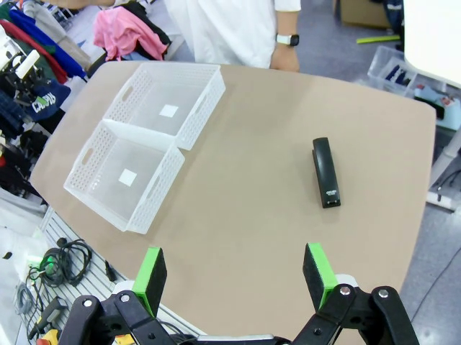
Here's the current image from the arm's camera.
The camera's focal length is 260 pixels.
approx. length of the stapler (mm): 119
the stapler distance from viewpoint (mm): 421
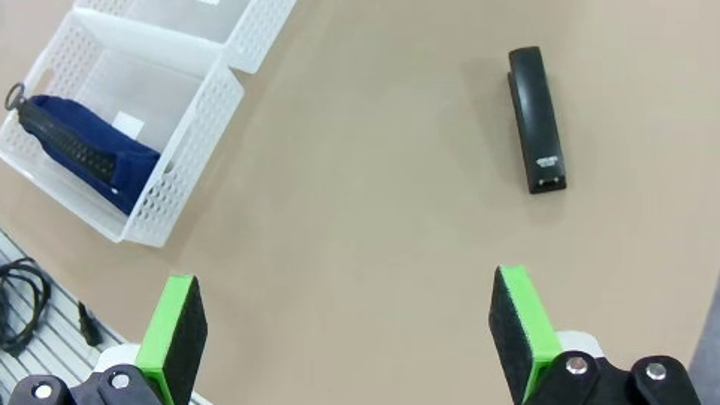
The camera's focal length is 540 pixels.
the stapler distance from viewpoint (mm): 421
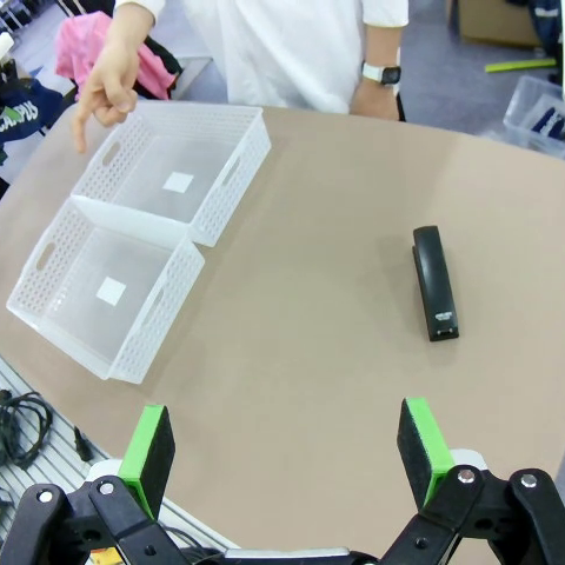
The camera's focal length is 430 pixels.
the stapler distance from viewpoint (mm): 420
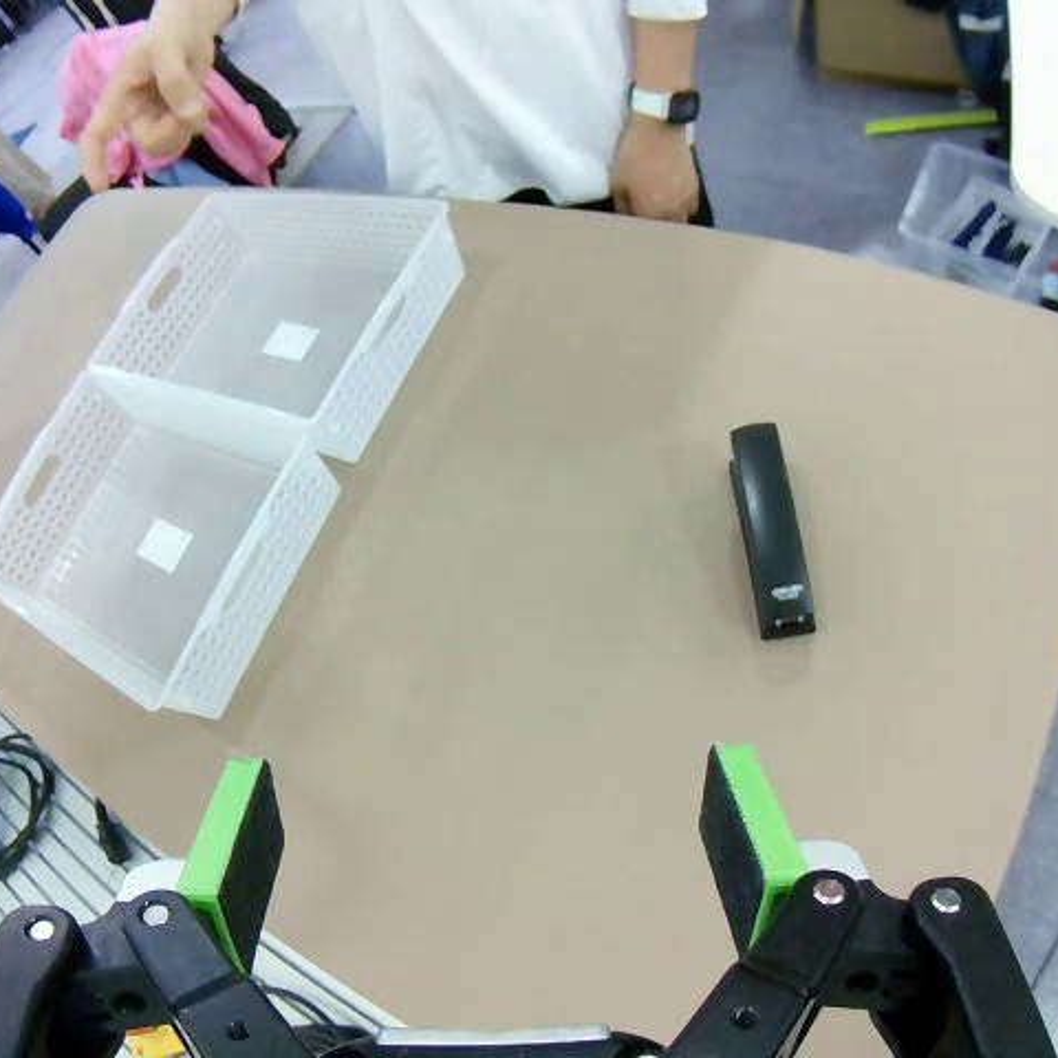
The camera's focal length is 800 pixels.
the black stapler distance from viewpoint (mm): 420
